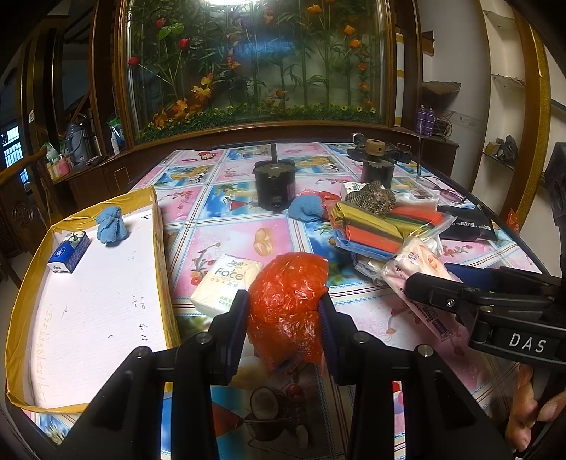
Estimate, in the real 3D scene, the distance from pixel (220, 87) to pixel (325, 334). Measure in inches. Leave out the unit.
57.2

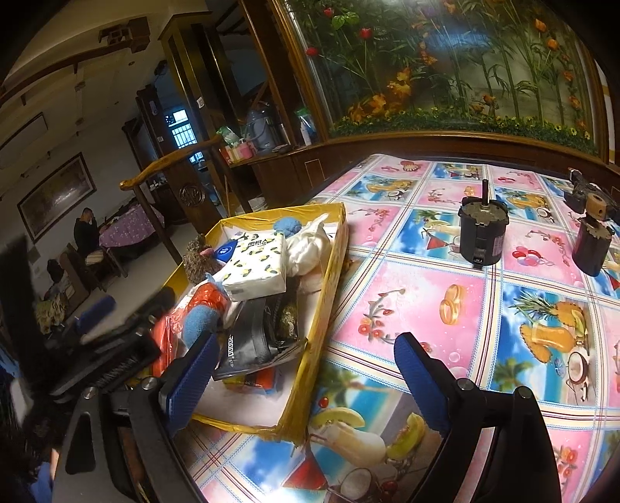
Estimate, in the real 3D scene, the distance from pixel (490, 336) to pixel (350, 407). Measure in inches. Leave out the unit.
5.3

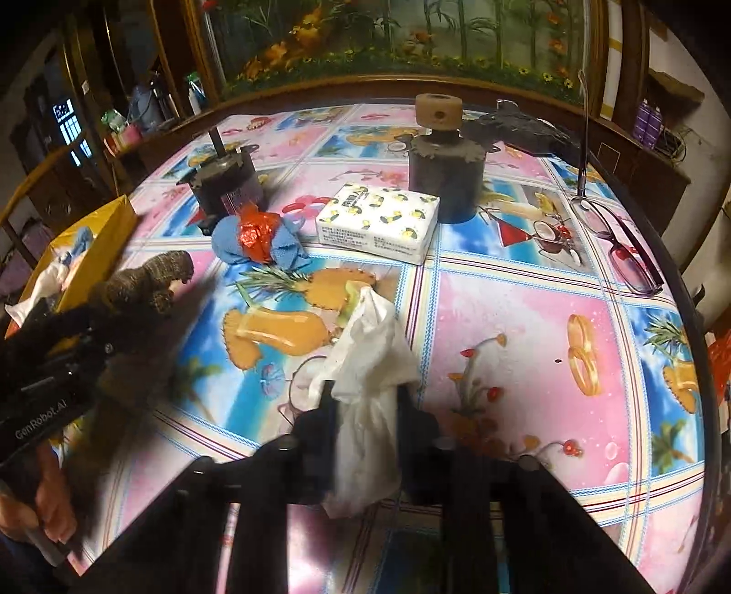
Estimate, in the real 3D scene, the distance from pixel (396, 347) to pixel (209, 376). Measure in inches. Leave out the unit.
4.3

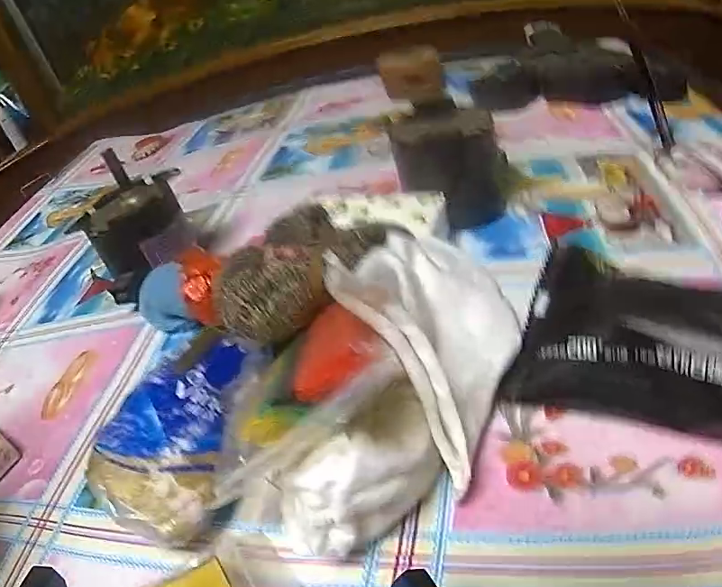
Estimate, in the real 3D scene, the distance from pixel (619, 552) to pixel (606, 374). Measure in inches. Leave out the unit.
2.2

